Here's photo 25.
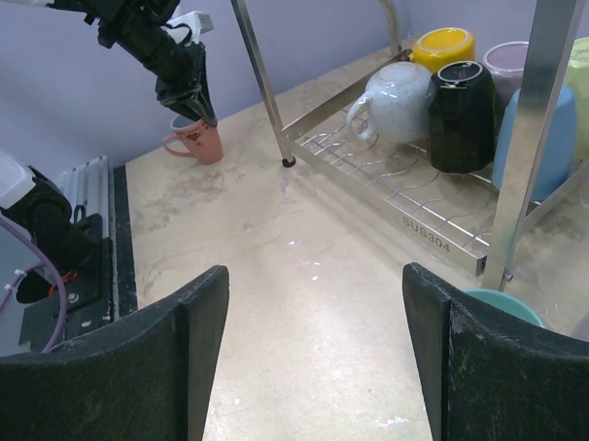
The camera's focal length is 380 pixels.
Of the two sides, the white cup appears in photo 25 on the right.
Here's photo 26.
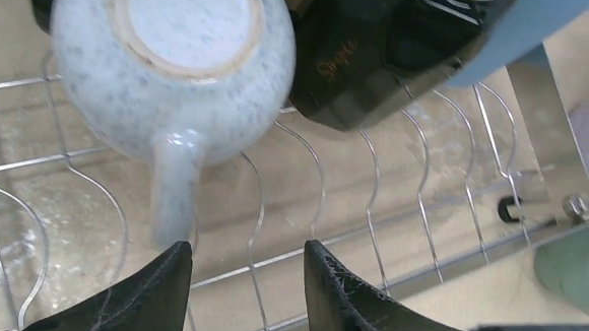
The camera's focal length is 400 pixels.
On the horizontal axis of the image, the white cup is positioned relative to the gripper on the left.
